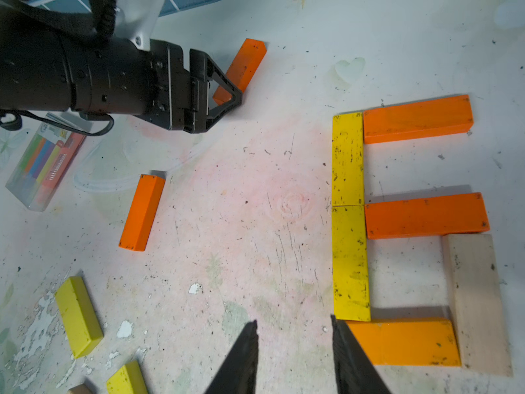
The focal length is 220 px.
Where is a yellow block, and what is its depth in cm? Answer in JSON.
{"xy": [84, 331], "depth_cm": 25.8}
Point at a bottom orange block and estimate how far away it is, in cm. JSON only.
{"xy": [401, 341], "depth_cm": 16.8}
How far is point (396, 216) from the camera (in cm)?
19.0
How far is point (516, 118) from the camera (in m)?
0.195
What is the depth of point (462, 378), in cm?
16.3
